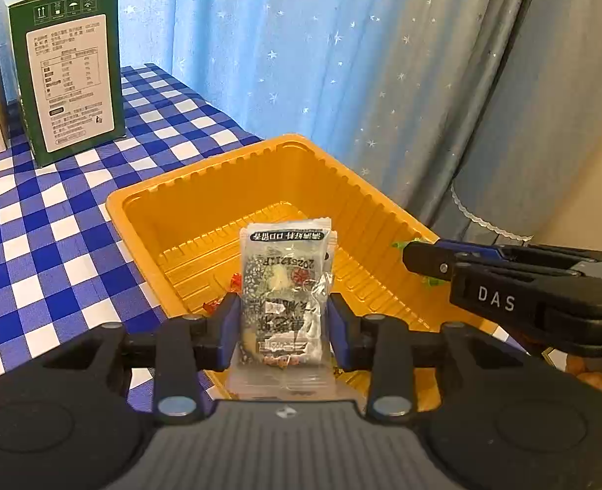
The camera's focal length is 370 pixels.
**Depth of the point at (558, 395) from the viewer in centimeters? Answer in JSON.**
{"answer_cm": 5.7}

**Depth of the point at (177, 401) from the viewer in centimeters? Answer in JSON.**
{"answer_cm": 6.4}

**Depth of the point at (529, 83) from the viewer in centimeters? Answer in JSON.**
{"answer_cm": 81.1}

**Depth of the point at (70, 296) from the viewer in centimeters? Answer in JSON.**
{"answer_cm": 26.1}

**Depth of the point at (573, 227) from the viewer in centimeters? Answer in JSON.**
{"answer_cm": 105.4}

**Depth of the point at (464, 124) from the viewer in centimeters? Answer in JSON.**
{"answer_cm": 106.6}

